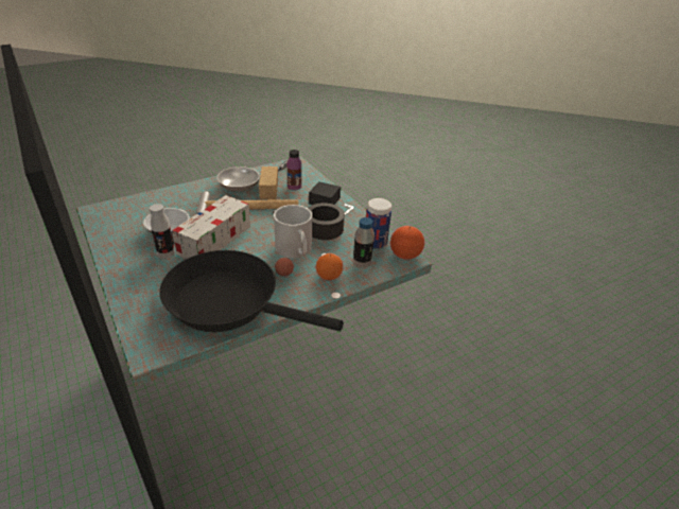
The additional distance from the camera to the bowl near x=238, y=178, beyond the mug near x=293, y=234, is 0.33 m.
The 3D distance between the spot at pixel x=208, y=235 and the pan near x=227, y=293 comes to 0.16 m.
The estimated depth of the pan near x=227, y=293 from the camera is 1.03 m.
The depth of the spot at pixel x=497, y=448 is 1.50 m.
